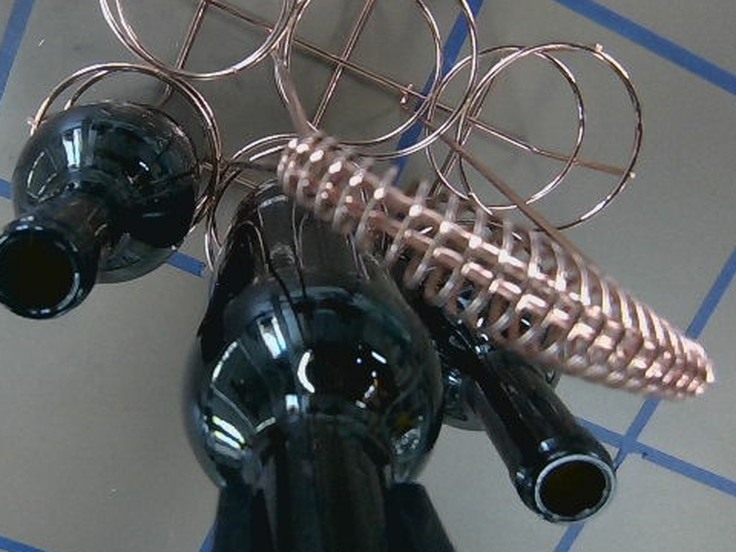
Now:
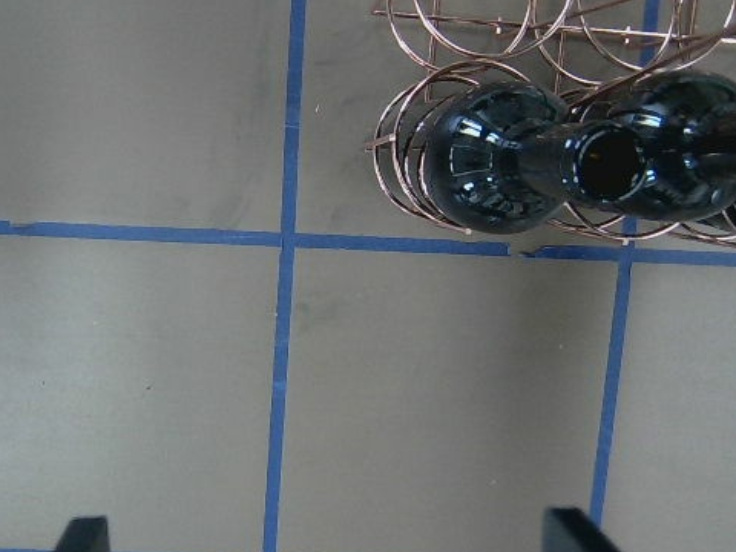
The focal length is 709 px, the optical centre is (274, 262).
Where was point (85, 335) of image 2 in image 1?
out of view
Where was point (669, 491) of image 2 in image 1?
out of view
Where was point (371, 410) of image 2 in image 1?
[7, 380]
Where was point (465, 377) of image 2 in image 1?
[116, 381]
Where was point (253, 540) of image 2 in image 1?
out of view
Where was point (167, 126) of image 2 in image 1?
out of view
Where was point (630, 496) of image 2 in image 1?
hidden
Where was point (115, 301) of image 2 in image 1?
out of view
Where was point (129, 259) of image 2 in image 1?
out of view
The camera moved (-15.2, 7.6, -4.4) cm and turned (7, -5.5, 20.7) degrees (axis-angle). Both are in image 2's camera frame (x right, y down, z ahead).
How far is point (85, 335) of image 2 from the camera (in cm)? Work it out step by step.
Match in image 1: out of view, so can't triangulate
Depth by eye ≈ 49.5 cm
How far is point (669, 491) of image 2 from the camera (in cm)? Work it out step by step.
Match in image 1: out of view, so can't triangulate
Depth by eye ≈ 51.8 cm
